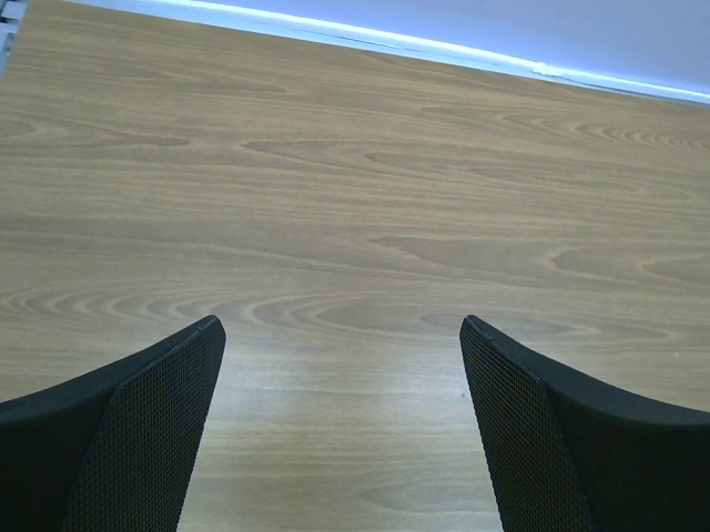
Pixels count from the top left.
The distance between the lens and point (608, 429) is 0.06 m.
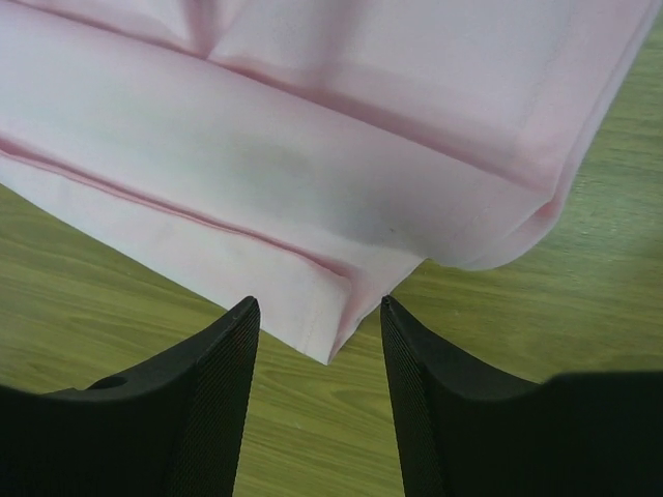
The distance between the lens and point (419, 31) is 0.14 m.
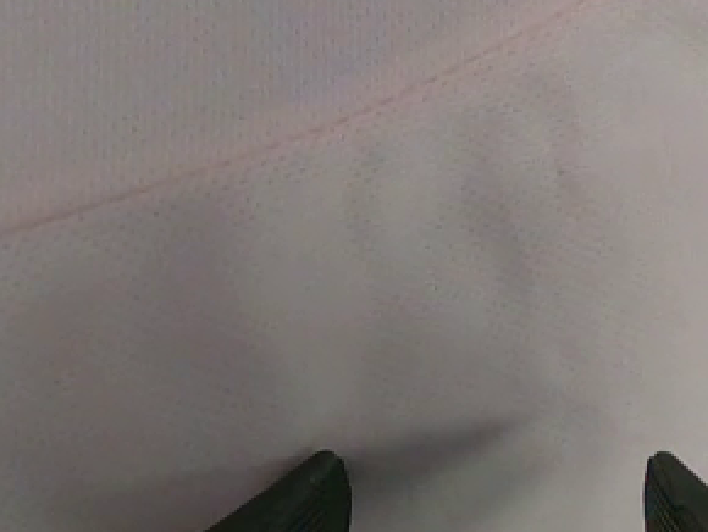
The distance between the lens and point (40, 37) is 0.13 m.
